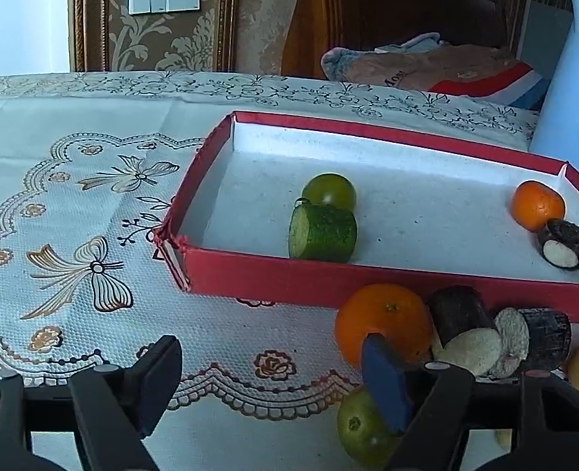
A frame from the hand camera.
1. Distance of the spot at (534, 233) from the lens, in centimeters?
Approx. 32.1 centimeters
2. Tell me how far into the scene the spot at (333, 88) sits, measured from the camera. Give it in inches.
Approx. 23.5 inches
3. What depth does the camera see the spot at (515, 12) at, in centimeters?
Approx. 268.7 centimeters
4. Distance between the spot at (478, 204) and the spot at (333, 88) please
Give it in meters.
Approx. 0.318 meters
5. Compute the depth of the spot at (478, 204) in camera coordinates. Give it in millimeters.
Approx. 347 millimeters
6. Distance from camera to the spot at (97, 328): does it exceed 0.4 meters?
No
